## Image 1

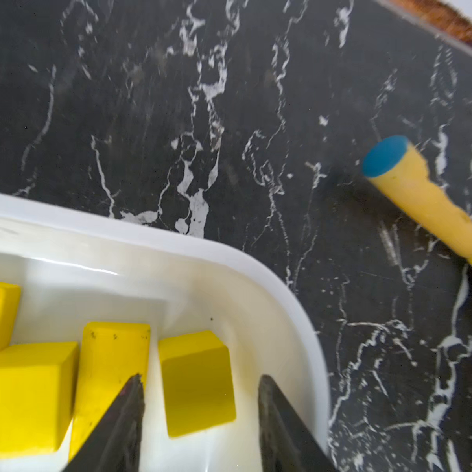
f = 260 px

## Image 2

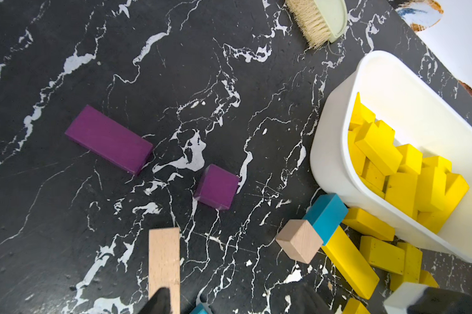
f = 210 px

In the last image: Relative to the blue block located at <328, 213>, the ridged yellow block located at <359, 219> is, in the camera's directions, 3.9 cm to the right, 0.8 cm down and 1.0 cm forward.
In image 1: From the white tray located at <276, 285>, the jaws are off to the left as seen in the photo.
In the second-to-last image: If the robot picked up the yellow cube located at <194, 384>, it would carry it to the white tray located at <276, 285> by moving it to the right in the frame.
